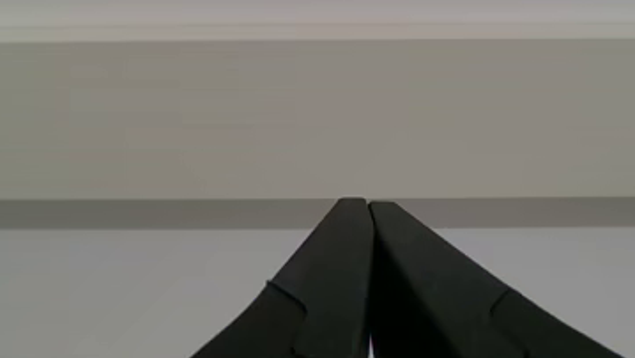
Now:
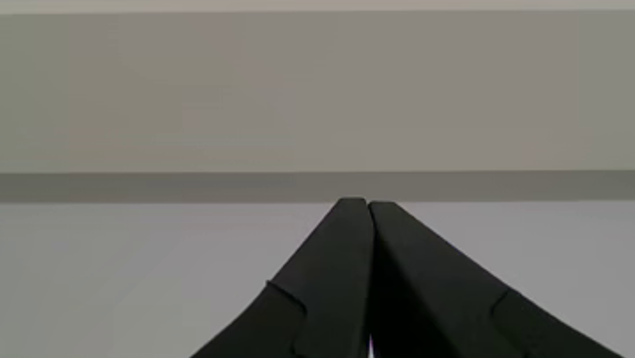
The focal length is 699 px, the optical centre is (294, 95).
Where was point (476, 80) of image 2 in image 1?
[478, 108]
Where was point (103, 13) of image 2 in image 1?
[101, 41]
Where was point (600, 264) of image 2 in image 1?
[603, 291]
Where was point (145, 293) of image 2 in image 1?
[145, 320]
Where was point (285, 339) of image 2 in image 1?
on the gripper
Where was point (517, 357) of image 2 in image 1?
on the gripper
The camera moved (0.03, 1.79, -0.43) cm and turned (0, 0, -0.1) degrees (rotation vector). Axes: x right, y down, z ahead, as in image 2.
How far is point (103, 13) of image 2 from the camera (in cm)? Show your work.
Match in image 1: (101, 41)
Lens distortion: small
With the camera's turn undone = (101, 41) rotated by (0, 0, 0.1) degrees = (101, 41)
Disparity in y = 41 - 13 = 28 px
Pixels from centre = 41 - 95 = -54 px
Depth = (focal length × move down - pixels from centre × move ahead) / disparity = (699 × 1.79 - (-54) × (-0.43)) / 28 = (1251.21 - 23.22) / 28 = 1227.99 / 28 = 43.9 cm
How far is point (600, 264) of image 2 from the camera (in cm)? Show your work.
Match in image 1: (603, 291)
Lens distortion: small
With the camera's turn undone = (603, 291) rotated by (0, 0, 0.1) degrees = (603, 292)
Disparity in y = 292 - 264 = 28 px
Pixels from centre = 292 - 95 = 197 px
Depth = (focal length × move down - pixels from centre × move ahead) / disparity = (699 × 1.79 - 197 × (-0.43)) / 28 = (1251.21 - (-84.71)) / 28 = 1335.92 / 28 = 47.7 cm
